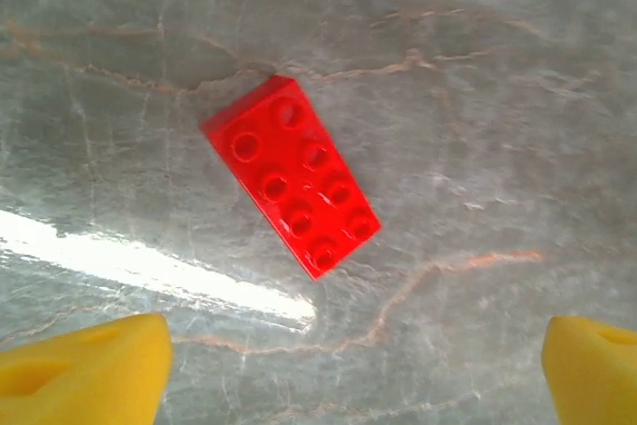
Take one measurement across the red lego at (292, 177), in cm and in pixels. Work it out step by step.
True span ≈ 3.1 cm
Opposite edges: (255, 204), (335, 148)
Span in pixels = √((335 - 255)² + (204 - 148)²) = 98 px
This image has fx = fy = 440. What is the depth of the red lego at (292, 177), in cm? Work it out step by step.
Depth = focal length × true span / span in pixels = 440 × 3.1 / 98 = 13.9 cm
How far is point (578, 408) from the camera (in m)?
0.081
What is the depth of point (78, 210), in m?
0.132
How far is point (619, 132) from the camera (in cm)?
23.5
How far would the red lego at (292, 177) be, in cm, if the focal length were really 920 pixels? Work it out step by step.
Depth = focal length × true span / span in pixels = 920 × 3.1 / 98 = 29.1 cm
